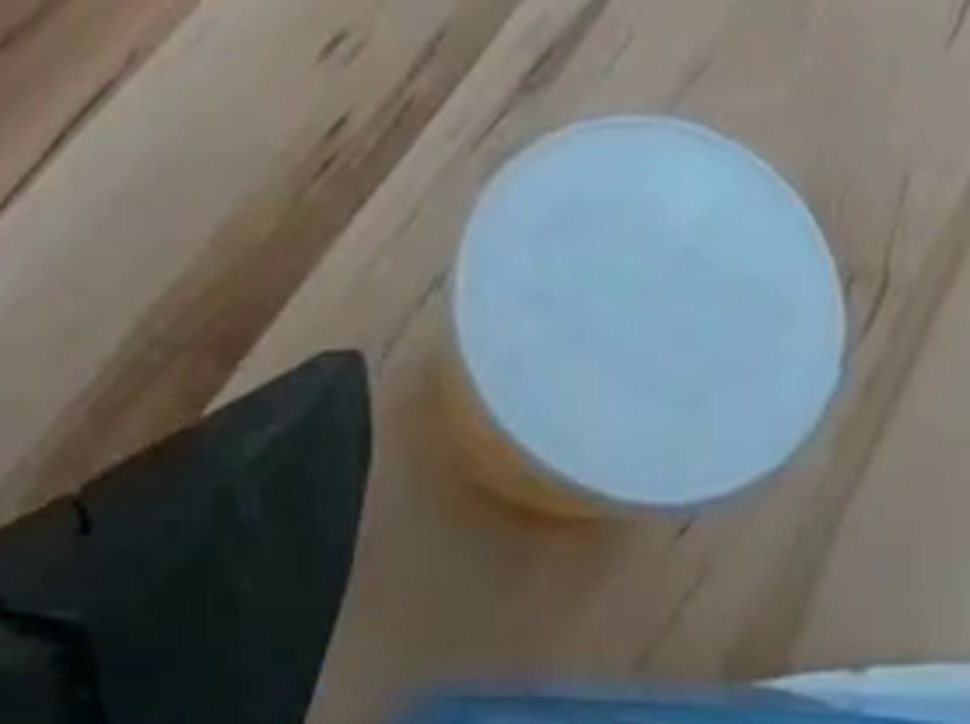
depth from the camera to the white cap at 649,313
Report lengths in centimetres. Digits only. 12.5
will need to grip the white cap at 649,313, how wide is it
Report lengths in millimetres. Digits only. 44
